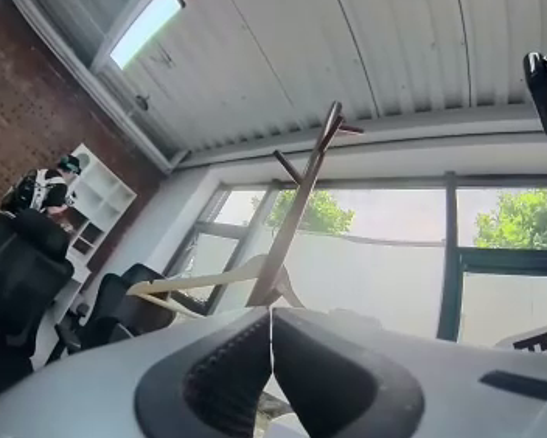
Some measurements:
**Question:** camera to the spot at pixel (325, 73) distance pls
Use centimetres. Return JSON.
**Answer:** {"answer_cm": 167}

**Question:** How far do you reckon the spot at pixel (465, 73) is from the spot at pixel (137, 140), in centimetres? Return JSON.
**Answer:** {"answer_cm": 384}

**Question:** Find the depth of the spot at pixel (129, 177). Use centimetres. Return JSON.
**Answer:** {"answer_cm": 321}

**Question:** Is it more than 200 centimetres from the camera to the spot at pixel (137, 140)? Return JSON.
**Answer:** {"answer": true}

**Question:** What's the camera's distance to the spot at pixel (465, 73), in centimetres? Return JSON.
**Answer:** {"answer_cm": 119}

